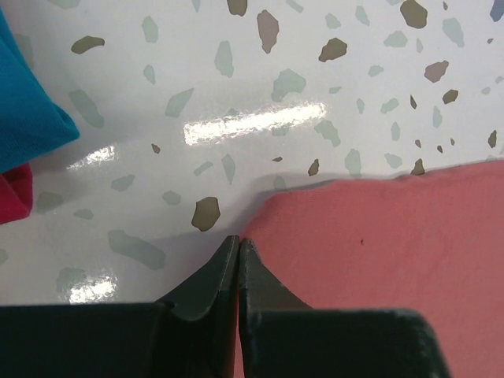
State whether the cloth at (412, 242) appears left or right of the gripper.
From what I can see, right.
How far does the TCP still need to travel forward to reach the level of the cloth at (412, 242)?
About 1.3 in along the axis.
